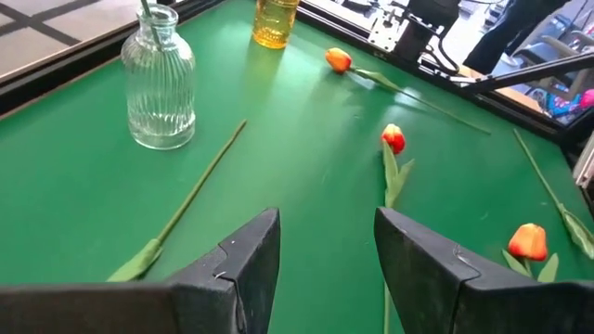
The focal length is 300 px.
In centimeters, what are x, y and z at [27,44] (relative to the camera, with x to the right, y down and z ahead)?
(-133.3, -61.1, 145.7)

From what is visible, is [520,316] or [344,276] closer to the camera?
[520,316]

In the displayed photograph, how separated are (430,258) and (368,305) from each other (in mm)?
232

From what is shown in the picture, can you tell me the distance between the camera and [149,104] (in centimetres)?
27.0

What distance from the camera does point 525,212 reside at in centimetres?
43.1

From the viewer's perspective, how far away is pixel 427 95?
565mm

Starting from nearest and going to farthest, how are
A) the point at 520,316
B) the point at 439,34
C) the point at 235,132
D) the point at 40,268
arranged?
the point at 520,316 → the point at 40,268 → the point at 235,132 → the point at 439,34

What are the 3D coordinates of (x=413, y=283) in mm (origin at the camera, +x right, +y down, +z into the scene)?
(29, 29, 76)

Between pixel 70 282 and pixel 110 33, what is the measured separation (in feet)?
1.00

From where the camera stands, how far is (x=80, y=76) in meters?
0.34

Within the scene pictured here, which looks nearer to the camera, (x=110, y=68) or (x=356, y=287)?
(x=356, y=287)

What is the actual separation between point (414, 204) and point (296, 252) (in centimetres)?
17.3

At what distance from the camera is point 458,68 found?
62.0 centimetres

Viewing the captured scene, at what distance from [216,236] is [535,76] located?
0.61 meters

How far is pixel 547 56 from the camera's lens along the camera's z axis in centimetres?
223.5

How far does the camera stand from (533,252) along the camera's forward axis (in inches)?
13.55

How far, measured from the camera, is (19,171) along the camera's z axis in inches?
9.87

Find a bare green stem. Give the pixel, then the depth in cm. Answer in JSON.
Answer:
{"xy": [187, 203], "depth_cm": 27.9}
